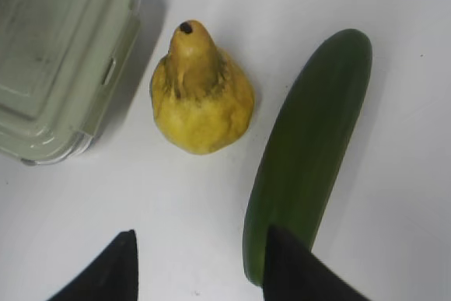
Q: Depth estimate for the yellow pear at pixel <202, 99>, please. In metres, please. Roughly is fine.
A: 0.23 metres
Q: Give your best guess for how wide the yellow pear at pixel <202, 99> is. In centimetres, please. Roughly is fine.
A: 6 centimetres
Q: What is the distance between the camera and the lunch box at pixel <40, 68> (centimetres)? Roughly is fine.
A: 25 centimetres
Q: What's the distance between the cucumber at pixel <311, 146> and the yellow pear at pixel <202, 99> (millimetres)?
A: 73 millimetres
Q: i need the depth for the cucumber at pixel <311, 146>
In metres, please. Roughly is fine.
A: 0.24 metres
